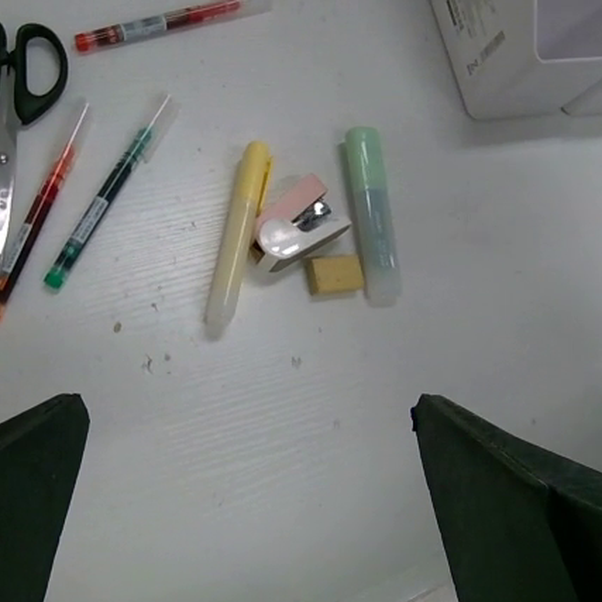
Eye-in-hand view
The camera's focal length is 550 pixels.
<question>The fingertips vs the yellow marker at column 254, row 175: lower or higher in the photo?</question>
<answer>lower</answer>
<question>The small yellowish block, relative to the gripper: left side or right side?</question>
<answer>right</answer>
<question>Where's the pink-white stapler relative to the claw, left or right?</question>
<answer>right</answer>
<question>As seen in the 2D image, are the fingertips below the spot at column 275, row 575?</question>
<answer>no</answer>
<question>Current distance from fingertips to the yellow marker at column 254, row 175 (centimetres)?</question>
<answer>~22.0 cm</answer>
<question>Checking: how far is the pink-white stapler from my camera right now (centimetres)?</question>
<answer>~32.9 cm</answer>
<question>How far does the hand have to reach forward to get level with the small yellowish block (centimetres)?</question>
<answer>~17.0 cm</answer>
